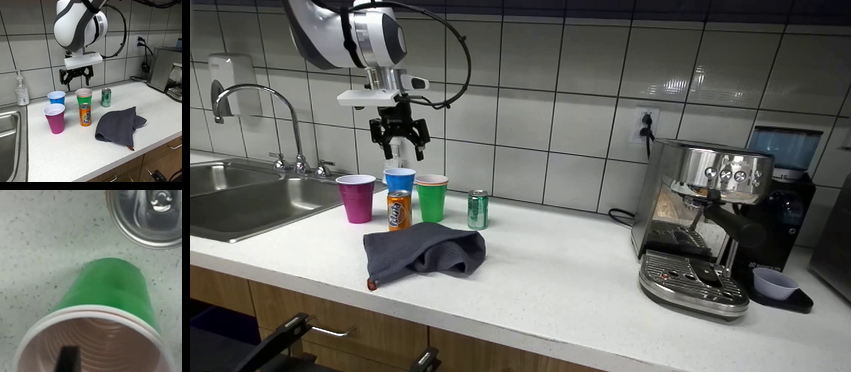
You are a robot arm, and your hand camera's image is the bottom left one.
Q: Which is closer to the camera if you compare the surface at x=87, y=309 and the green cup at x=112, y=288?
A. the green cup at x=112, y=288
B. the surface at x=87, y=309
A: B
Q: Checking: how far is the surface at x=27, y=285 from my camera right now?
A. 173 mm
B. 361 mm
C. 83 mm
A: B
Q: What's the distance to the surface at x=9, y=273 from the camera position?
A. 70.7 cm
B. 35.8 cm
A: B
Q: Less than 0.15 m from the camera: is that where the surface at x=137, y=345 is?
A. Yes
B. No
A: B
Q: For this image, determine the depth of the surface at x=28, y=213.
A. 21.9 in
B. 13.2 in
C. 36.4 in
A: B
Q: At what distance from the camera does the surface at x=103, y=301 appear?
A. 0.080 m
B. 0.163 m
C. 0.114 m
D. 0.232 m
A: D
